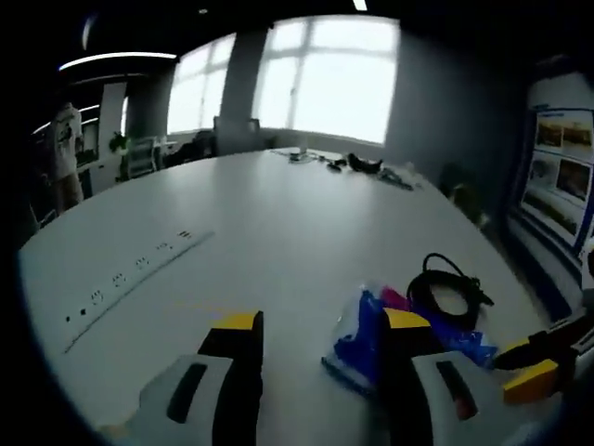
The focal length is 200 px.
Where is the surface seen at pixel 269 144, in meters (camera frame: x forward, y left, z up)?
(2.347, 0.603, 1.087)

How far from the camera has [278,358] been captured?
124 millimetres

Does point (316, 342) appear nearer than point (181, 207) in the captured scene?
Yes

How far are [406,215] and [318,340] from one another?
1.299ft

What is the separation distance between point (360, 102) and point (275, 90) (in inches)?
43.57

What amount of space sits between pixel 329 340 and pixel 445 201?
80.7 cm

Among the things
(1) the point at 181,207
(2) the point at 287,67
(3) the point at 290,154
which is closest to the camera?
(1) the point at 181,207

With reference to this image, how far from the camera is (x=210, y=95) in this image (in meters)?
2.297

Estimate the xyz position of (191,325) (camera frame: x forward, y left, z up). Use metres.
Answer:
(0.130, 0.108, -0.084)

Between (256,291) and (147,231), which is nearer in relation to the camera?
(256,291)

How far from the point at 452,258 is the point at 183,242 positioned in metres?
0.437

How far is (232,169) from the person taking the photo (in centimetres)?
65.1

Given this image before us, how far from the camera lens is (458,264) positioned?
275 mm

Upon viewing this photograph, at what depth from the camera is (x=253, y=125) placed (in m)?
1.242

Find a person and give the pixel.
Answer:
(65, 149)

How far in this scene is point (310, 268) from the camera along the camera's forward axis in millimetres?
229

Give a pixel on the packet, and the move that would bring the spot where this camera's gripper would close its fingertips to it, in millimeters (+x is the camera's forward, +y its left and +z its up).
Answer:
(357,339), offset (2, -33, -31)

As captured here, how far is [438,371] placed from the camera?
0.045 metres

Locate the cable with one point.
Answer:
(450, 288)

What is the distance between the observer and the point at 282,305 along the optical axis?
17.5 cm
